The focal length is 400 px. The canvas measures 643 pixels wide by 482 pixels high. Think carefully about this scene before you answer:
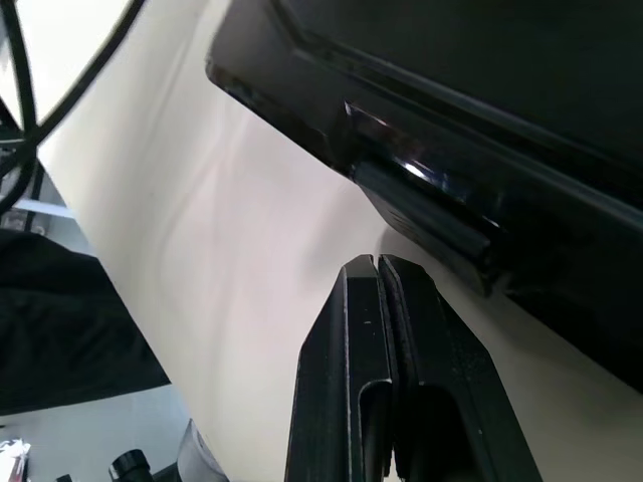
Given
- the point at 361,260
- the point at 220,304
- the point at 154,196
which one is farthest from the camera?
the point at 154,196

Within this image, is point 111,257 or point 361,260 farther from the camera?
point 111,257

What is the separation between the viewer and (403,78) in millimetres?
66

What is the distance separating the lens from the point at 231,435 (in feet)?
0.453

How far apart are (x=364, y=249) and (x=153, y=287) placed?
0.379 feet

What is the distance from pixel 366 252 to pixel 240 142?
0.078 m

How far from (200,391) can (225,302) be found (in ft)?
0.118

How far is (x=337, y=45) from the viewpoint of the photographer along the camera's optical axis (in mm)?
71

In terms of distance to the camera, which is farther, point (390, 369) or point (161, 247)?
point (161, 247)

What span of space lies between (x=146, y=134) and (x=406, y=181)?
7.37 inches

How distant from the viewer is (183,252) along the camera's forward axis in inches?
6.84

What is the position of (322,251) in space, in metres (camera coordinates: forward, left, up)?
(0.126, -0.001, -0.004)

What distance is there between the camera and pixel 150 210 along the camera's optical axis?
197mm

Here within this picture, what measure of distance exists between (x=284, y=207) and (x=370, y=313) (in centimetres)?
7.9

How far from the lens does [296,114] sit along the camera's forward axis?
75 mm

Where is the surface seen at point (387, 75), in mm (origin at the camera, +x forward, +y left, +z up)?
(67, -11, 28)

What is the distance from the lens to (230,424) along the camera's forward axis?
0.139 m

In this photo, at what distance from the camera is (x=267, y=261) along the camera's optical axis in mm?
140

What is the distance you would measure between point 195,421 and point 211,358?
2.5cm

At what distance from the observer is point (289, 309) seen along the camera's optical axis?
0.428ft

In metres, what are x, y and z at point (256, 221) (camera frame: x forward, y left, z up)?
(0.147, 0.023, 0.007)

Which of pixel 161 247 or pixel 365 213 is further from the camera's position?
pixel 161 247

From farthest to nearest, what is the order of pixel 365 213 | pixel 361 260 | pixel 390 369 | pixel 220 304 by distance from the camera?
pixel 220 304 > pixel 365 213 > pixel 361 260 > pixel 390 369
